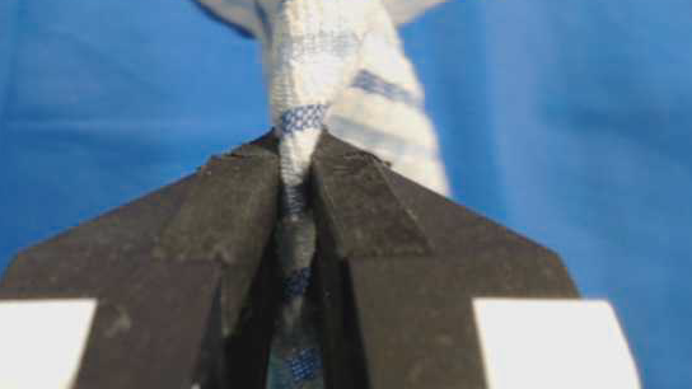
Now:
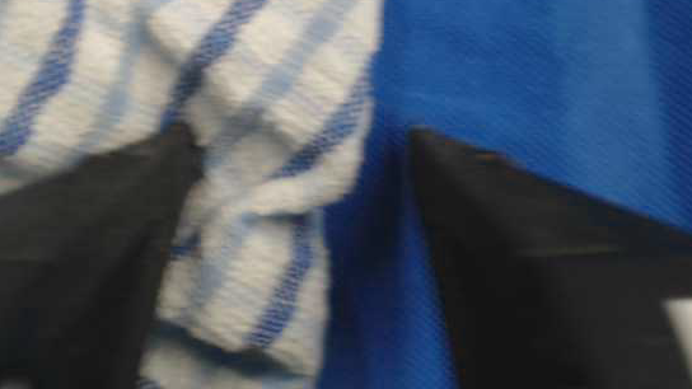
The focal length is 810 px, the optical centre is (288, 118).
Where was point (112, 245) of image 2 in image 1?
on the gripper
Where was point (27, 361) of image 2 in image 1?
on the gripper
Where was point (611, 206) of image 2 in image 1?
on the gripper
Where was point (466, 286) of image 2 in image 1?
on the gripper
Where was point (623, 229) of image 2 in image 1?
on the gripper
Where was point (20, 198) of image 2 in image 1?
on the gripper
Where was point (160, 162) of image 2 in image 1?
on the gripper
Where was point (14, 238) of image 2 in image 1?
on the gripper
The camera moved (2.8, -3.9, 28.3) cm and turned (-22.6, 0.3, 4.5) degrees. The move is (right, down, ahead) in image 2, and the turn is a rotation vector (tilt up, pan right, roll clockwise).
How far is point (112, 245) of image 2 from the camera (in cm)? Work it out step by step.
Same point in image 1: it moves with the camera, so can't triangulate
Depth by eye ≈ 11.8 cm
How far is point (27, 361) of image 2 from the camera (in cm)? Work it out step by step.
Same point in image 1: it moves with the camera, so can't triangulate
Depth by eye ≈ 9.2 cm
